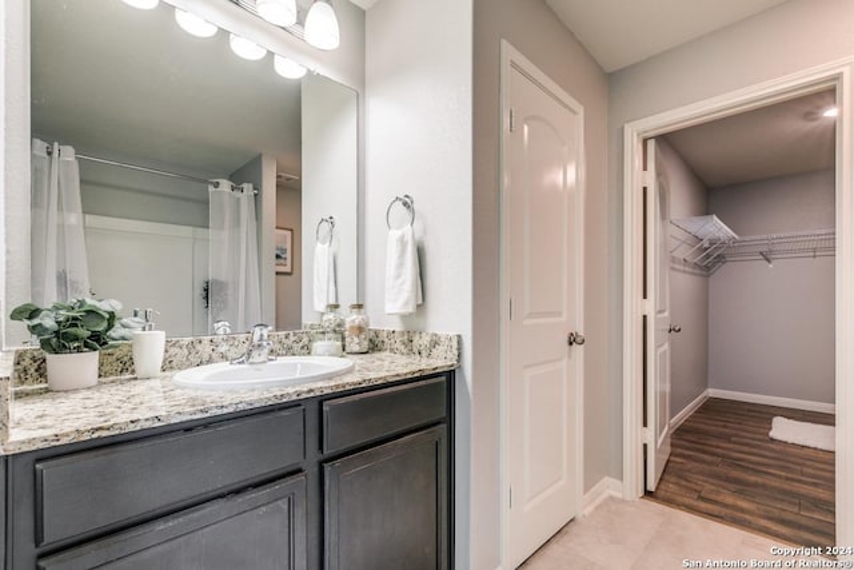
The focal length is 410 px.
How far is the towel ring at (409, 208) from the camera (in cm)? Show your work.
Edges: (408, 194), (388, 229)
Actual size ≈ 16.8 cm
Size in pixels = √((408 - 388)² + (229 - 194)²) = 40 px
Depth = focal length · actual size / size in pixels = 410 · 16.8 / 40 = 172.2 cm
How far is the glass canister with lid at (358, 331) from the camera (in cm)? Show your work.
Edges: (357, 303), (357, 354)
Actual size ≈ 21.0 cm
Size in pixels = 354 - 303 = 51 px
Depth = focal length · actual size / size in pixels = 410 · 21.0 / 51 = 168.8 cm
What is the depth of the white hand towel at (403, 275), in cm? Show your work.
Edges: (403, 226), (403, 315)
Actual size ≈ 34.6 cm
Size in pixels = 315 - 226 = 89 px
Depth = focal length · actual size / size in pixels = 410 · 34.6 / 89 = 159.4 cm
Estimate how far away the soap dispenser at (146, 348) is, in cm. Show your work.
Edges: (148, 308), (148, 378)
Actual size ≈ 20.3 cm
Size in pixels = 378 - 308 = 70 px
Depth = focal length · actual size / size in pixels = 410 · 20.3 / 70 = 118.9 cm
